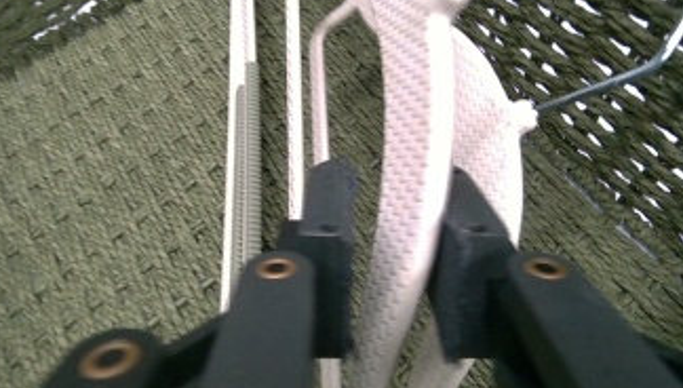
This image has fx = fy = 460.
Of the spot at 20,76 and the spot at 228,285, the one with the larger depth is the spot at 20,76.
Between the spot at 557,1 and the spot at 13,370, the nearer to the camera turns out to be the spot at 557,1.
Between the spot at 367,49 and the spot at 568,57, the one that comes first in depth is the spot at 568,57.
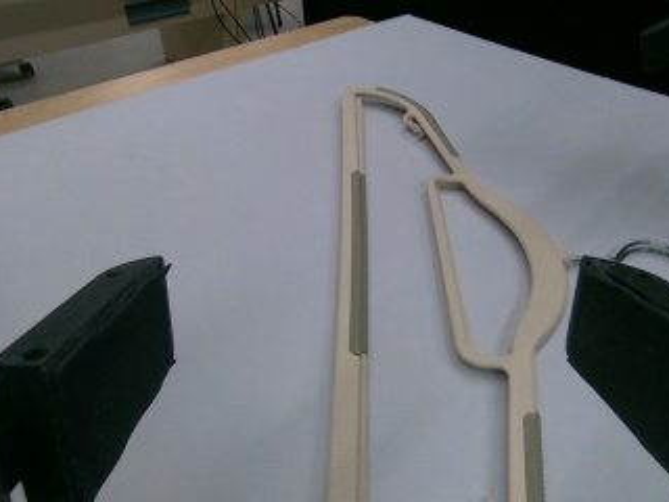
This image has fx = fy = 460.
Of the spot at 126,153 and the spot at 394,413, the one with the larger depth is the spot at 126,153.
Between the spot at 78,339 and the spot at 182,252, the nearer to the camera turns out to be the spot at 78,339.
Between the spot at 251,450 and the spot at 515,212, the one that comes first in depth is the spot at 251,450.
